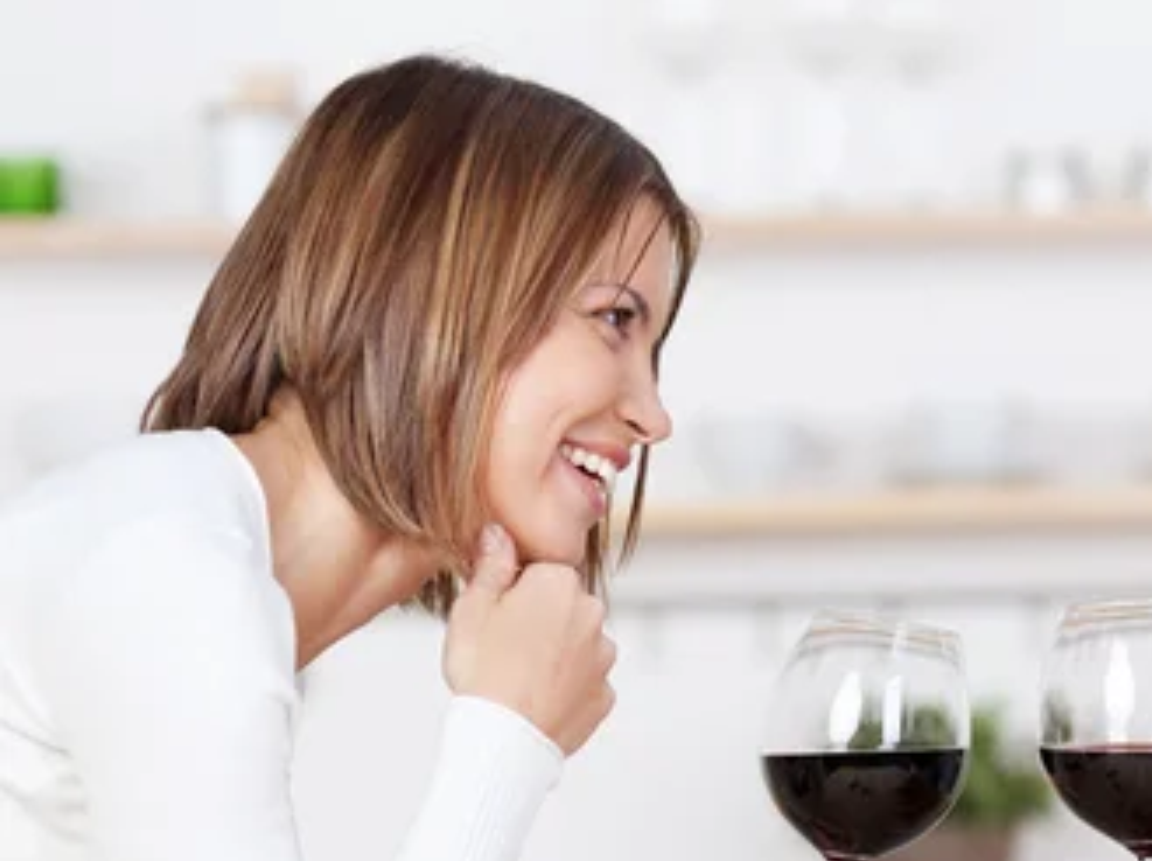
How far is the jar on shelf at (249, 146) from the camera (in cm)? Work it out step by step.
Edges: (291, 70), (213, 212)
Real span ≈ 13.7 cm
Span in pixels = √((291 - 213)² + (212 - 70)²) = 162 px
Focal length ≈ 5280 px
Distance from the camera = focal length × real span / span in pixels = 5280 × 13.7 / 162 = 446.5 cm
